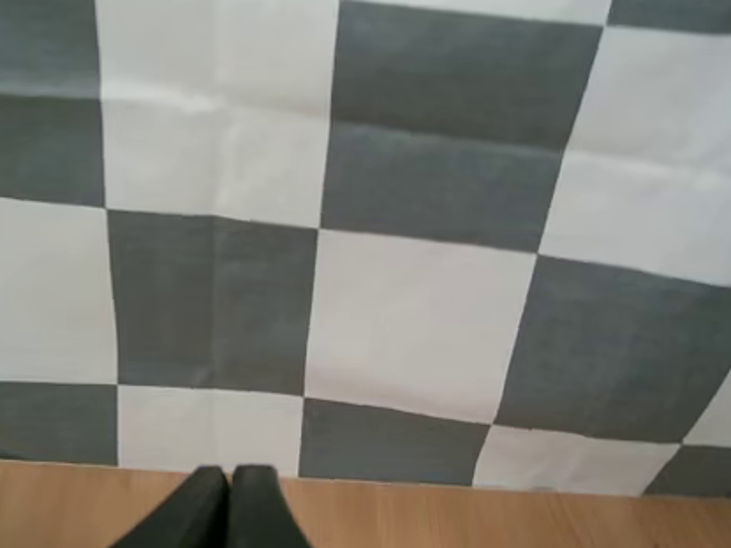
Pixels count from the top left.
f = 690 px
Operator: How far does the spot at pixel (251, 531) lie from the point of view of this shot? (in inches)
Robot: Its depth is about 3.5 inches.
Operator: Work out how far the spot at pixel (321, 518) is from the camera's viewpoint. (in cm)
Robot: Its depth is about 56.3 centimetres.
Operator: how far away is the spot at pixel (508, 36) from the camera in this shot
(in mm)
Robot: The depth is 427 millimetres.
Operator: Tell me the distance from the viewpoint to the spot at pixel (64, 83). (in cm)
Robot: The camera is 44.8 centimetres from the spot at pixel (64, 83).
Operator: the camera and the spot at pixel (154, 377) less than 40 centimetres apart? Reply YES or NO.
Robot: NO
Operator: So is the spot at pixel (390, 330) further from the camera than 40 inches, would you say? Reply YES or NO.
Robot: NO
